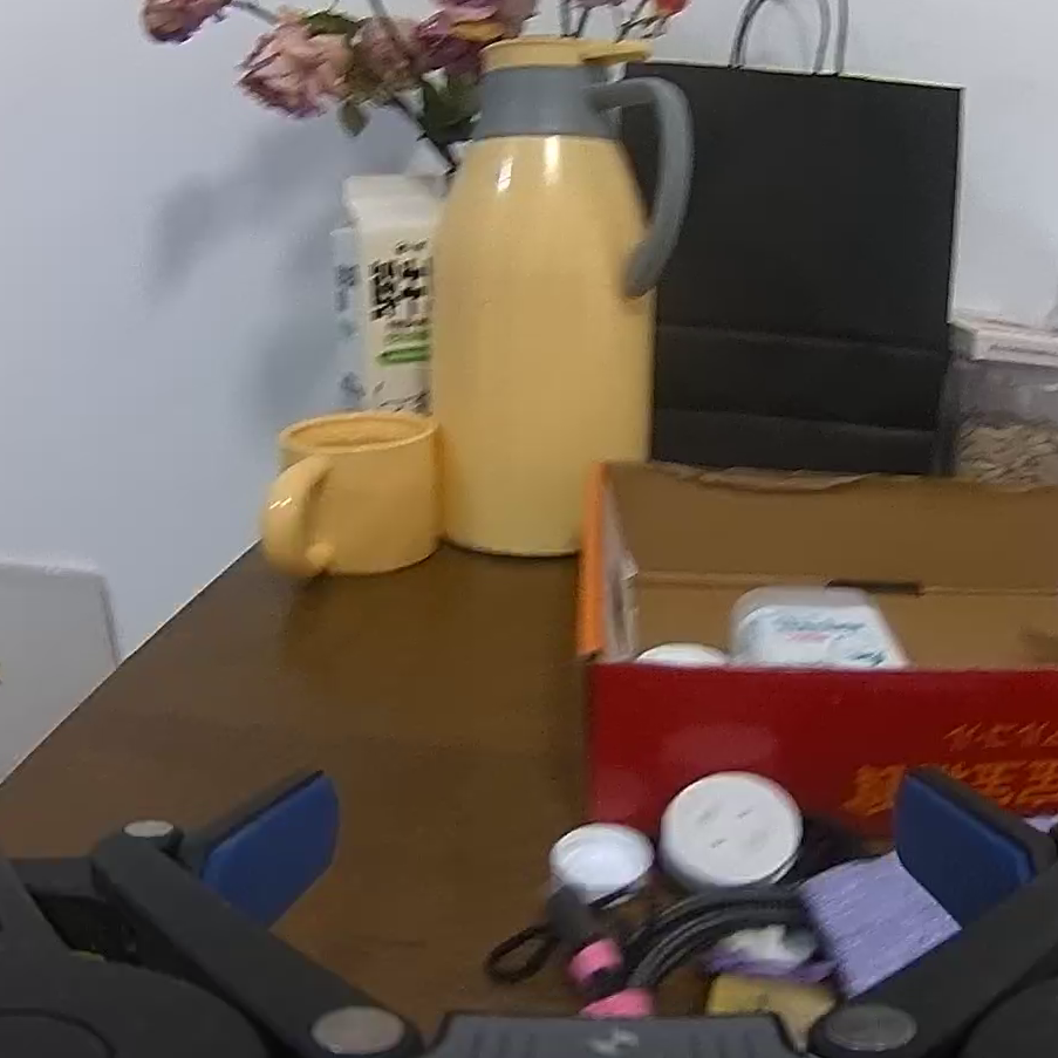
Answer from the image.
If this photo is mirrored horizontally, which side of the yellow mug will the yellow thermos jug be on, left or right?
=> Left
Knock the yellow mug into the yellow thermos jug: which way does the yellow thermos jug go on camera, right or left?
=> Right
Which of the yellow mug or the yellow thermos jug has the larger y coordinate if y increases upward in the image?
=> The yellow thermos jug
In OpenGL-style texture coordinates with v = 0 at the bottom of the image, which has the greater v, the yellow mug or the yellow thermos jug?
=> The yellow thermos jug
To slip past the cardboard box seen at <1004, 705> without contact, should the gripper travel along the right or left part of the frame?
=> Left
